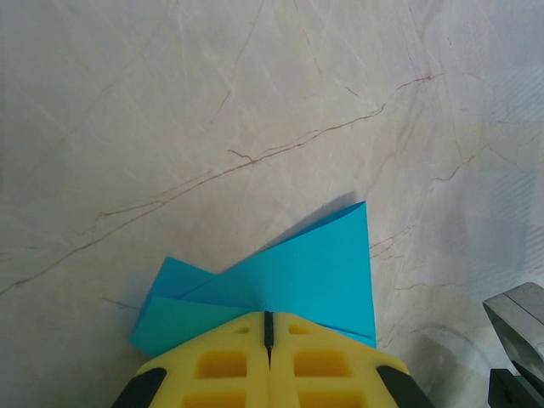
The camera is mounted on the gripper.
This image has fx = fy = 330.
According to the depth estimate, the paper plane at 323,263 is 106 mm from the camera.
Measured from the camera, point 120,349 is 70 mm away.
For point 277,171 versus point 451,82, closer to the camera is point 277,171.
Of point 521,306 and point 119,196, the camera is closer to point 119,196.
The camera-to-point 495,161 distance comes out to 204 mm.
